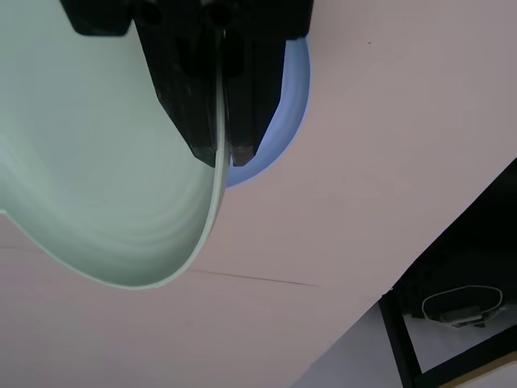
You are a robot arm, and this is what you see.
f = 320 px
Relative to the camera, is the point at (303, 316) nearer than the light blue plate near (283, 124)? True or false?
false
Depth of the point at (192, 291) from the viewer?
around 16.6 inches
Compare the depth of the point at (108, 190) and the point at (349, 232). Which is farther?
the point at (349, 232)
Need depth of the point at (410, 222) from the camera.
around 13.4 inches
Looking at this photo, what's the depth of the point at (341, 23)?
around 8.0 inches
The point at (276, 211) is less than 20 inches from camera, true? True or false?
true
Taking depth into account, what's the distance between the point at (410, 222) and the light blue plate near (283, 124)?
around 7.8 inches
